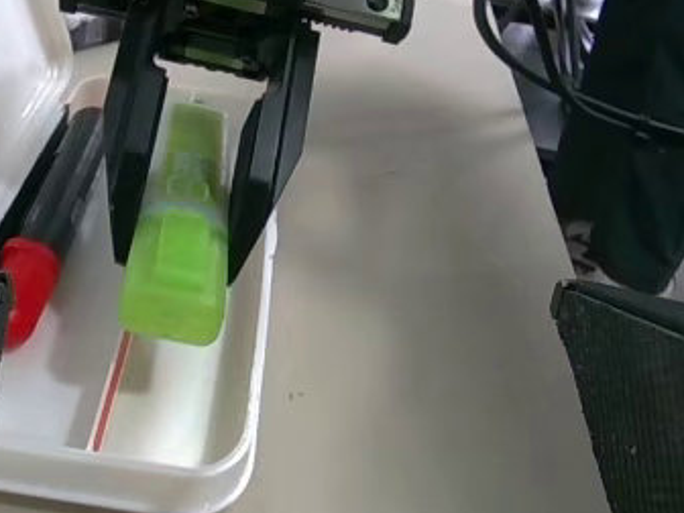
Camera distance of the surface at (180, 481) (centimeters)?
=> The depth is 16.9 cm.
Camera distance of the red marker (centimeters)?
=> That's 21.4 cm.
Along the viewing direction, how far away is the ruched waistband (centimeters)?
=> I don't see the ruched waistband anywhere in the frame.
